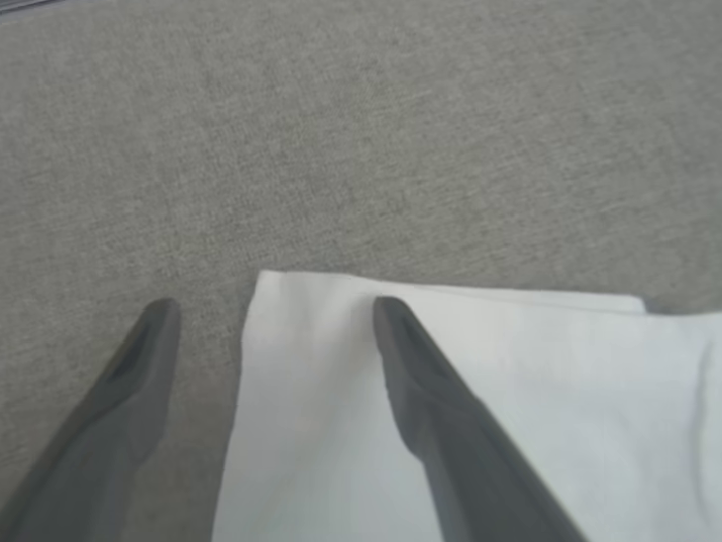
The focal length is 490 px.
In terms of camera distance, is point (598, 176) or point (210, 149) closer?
point (210, 149)

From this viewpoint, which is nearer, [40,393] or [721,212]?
[40,393]

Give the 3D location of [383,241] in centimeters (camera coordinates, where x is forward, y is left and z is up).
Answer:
(12.5, -0.6, 0.7)

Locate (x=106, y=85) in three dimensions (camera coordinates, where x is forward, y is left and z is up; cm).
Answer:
(11.9, 6.7, 4.9)

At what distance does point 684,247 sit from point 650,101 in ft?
0.151

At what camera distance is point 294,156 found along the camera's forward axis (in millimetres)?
125

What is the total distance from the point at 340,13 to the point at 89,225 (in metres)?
0.093

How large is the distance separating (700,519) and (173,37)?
7.05 inches

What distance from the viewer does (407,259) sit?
12.6 centimetres

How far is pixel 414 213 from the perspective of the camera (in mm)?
130

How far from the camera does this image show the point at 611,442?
0.396 feet

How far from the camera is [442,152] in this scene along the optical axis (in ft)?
0.448

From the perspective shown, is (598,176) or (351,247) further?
(598,176)

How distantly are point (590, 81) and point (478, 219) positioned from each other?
61mm

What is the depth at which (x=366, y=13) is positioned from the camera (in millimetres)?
144

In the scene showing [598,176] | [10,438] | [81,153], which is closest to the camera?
[10,438]

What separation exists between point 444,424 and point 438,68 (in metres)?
0.107

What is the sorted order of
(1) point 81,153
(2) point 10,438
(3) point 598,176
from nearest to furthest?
1. (2) point 10,438
2. (1) point 81,153
3. (3) point 598,176

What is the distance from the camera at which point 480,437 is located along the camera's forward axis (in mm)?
71

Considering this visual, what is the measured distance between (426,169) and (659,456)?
0.089 m

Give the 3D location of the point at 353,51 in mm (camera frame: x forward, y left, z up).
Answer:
(139, 2, 62)

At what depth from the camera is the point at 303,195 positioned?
12.3 centimetres

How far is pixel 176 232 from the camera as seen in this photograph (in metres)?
0.112
